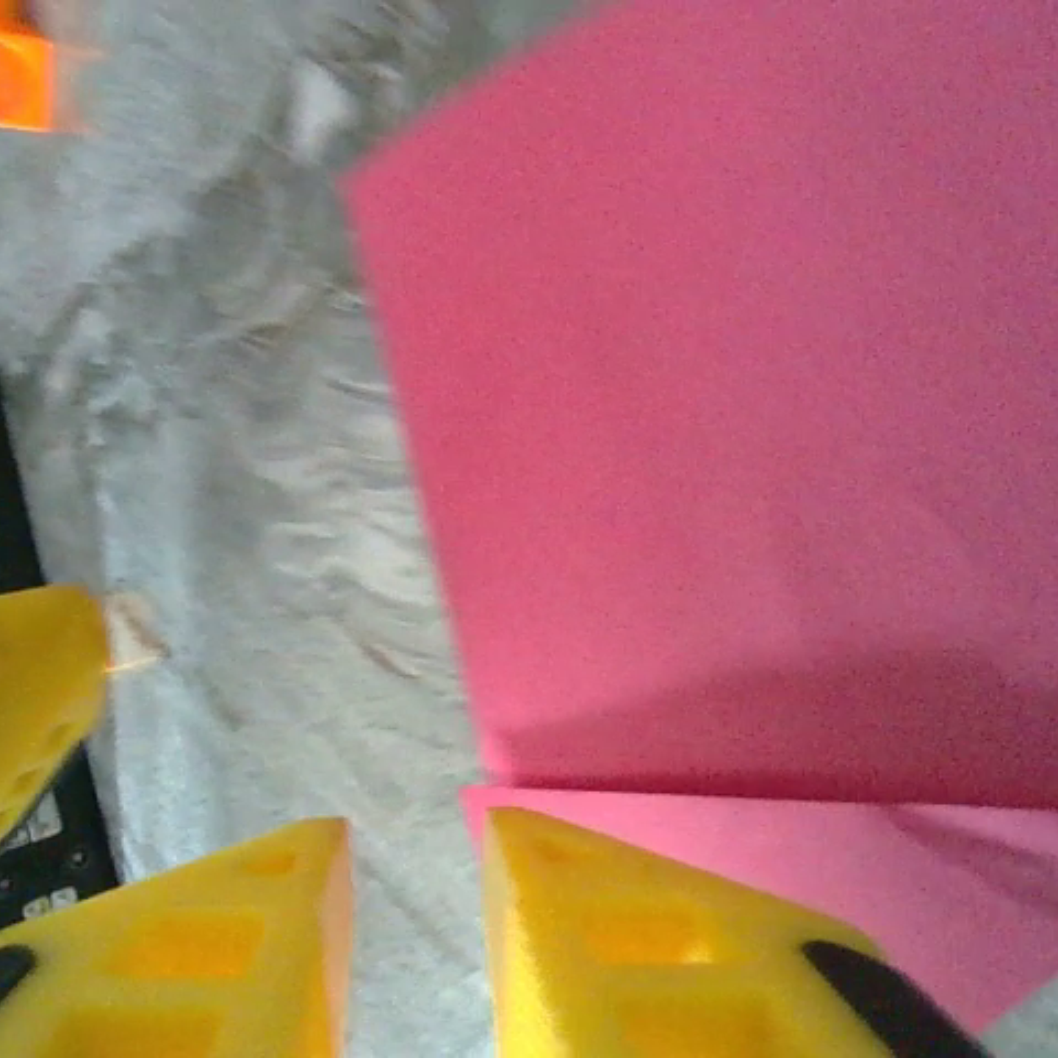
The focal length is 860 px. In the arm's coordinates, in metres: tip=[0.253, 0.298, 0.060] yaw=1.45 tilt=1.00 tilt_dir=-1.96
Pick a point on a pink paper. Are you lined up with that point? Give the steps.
Pink paper: pixel (741, 281)
Spot straight below the gripper: (702, 738)
Gap right in the picture ≈ 0.002 m
Gap up in the picture ≈ 0.061 m
Picture right, in the arm's axes = (cos(yaw), sin(yaw)) = (cos(1.45), sin(1.45)) = (0.121, 0.993)
Picture up, in the arm's axes = (-sin(yaw), cos(yaw)) = (-0.993, 0.121)
Move = gap right × picture right + gap up × picture up = 0.002 × (0.121, 0.993) + 0.061 × (-0.993, 0.121) = (-0.060, 0.009) m
Goal = tip + move = (0.253, 0.298) + (-0.060, 0.009) = (0.193, 0.307) m
Distance to move = √((-0.060)² + 0.009²) = 0.061 m
Lined up (within 0.02 m)? 0.061 ≥ 0.02, so no
